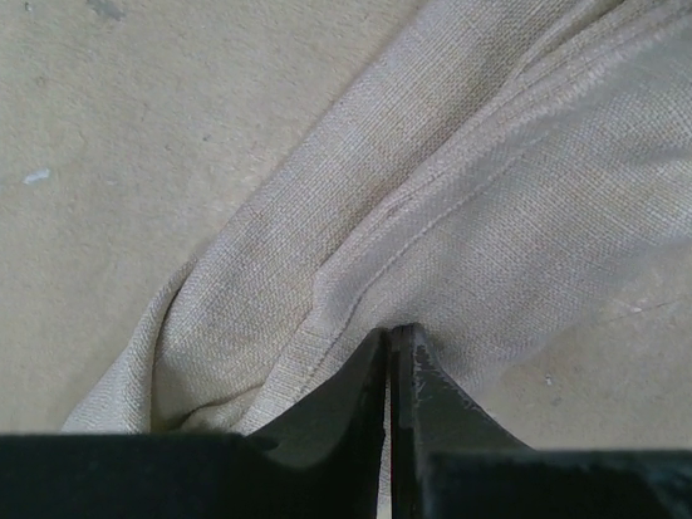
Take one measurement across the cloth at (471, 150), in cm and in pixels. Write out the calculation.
True size ≈ 8.8 cm
Edge pixels: (379, 58), (612, 292)
Apparent size = √((612 − 379)² + (292 − 58)²) = 330 px
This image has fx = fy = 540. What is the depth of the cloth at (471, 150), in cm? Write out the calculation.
Distance from the camera = focal length × true size ÷ apparent size = 540 × 8.8 ÷ 330 = 14.4 cm
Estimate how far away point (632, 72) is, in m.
0.124
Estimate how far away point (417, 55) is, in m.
0.134
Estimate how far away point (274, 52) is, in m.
0.141
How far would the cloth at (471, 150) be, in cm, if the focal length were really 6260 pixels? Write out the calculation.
Distance from the camera = focal length × true size ÷ apparent size = 6260 × 8.8 ÷ 330 = 166.9 cm
